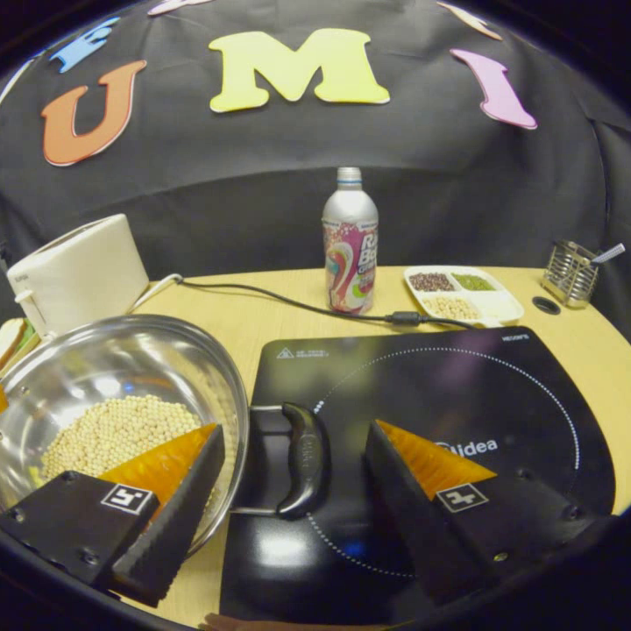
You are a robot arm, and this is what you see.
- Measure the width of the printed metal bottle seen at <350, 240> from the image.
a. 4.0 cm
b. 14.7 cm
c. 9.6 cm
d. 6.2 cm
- d
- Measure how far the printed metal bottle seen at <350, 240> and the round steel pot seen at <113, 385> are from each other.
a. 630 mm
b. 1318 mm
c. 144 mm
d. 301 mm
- d
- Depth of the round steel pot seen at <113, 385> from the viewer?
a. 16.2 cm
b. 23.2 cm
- b
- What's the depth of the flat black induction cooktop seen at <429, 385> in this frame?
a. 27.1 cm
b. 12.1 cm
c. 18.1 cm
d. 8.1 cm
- c
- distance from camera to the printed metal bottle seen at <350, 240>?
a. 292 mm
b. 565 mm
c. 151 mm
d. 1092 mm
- a
